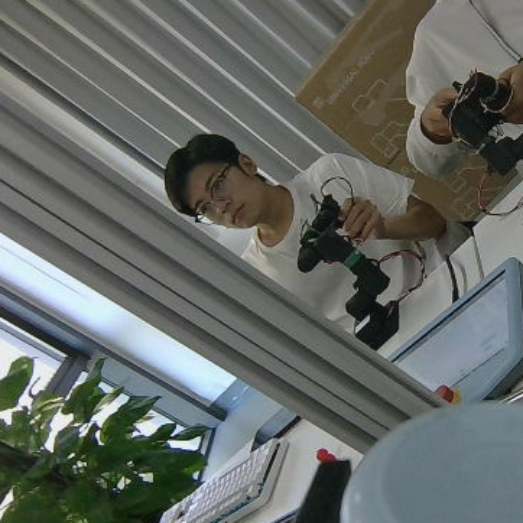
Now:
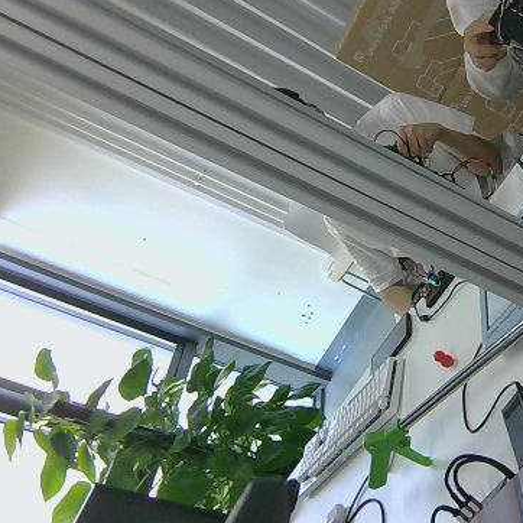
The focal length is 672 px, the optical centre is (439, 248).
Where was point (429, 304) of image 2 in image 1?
hidden
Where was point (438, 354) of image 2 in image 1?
[321, 452]
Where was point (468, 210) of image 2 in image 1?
[347, 363]
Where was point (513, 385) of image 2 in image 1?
hidden
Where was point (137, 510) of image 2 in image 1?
out of view
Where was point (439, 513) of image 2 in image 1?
out of view
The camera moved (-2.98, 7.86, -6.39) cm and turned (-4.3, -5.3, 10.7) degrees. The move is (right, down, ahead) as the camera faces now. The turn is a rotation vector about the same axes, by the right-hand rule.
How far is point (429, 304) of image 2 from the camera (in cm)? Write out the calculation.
Same point in image 1: hidden, so can't triangulate
Depth by eye ~ 133.3 cm
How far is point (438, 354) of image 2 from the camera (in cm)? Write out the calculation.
Same point in image 1: (321, 452)
Lens distortion: small
Corrected for the turn = (321, 452) rotated by (4.3, 5.3, -10.7) degrees = (420, 409)
Disparity in y = 409 - 354 = 55 px
Pixels from centre = 409 - 248 = 161 px
Depth = (focal length * move down - pixels from centre * move ahead) / disparity = (672 * 7.86 - 161 * (-6.39)) / 55 = (5281.92 - (-1028.79)) / 55 = 6310.71 / 55 = 114.7 cm
